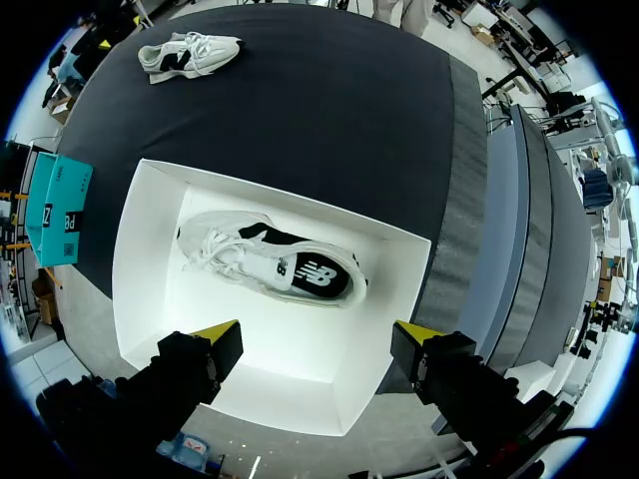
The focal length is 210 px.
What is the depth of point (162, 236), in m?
0.291
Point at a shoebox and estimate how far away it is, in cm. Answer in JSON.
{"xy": [312, 366], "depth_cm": 34.9}
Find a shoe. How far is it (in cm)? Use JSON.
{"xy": [238, 246], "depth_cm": 25.7}
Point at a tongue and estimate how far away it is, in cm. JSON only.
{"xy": [274, 271], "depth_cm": 25.8}
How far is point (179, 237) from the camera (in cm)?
27.8
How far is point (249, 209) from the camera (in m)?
0.334
